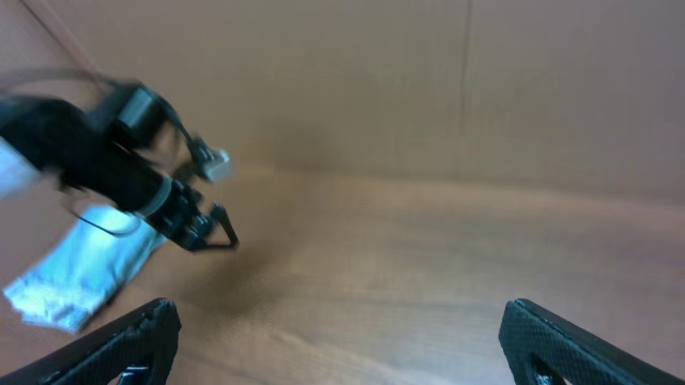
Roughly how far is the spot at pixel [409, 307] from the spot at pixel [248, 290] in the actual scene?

29.5 cm

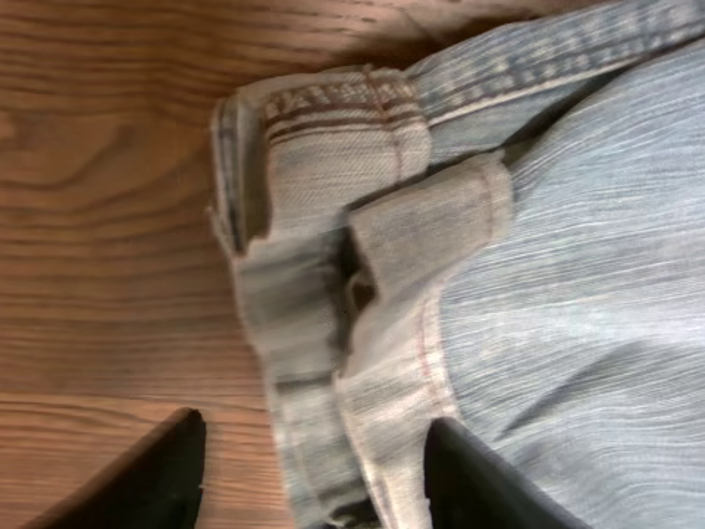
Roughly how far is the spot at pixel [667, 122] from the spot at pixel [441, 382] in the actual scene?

13.6 cm

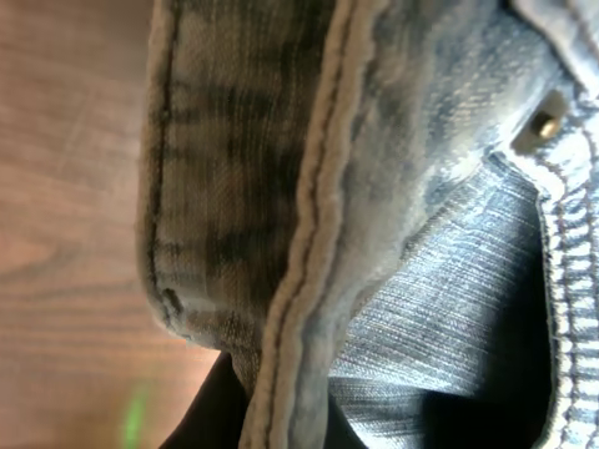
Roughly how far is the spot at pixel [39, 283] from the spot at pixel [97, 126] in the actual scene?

6.7 cm

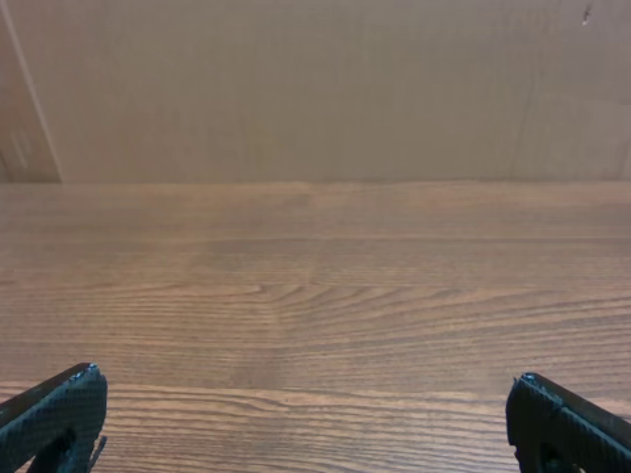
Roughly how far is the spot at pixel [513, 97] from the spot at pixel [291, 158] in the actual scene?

30.4 cm

